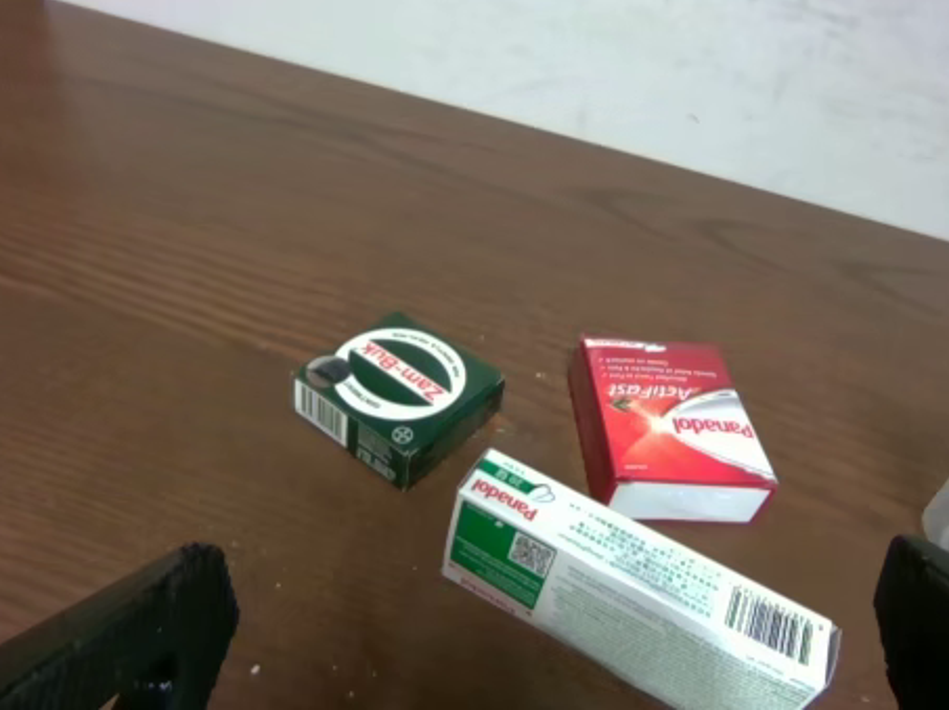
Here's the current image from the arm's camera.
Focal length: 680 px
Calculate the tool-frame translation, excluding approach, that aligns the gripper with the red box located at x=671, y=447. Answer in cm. right: 5.4 centimeters and down: 9.4 centimeters
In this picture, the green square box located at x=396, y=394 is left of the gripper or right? left
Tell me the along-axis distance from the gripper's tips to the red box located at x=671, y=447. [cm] 16.2 centimeters
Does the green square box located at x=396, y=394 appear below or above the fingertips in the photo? above
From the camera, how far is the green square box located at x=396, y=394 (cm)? 27.9 centimeters
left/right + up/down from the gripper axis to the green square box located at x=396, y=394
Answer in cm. left: 5.8 centimeters and down: 7.3 centimeters
